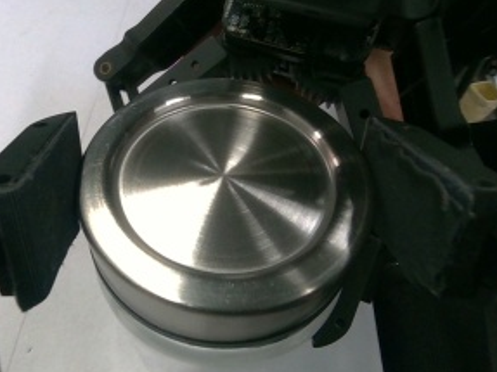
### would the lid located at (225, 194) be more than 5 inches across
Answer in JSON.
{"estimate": false}

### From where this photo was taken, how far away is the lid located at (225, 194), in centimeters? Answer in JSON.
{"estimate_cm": 8.6}

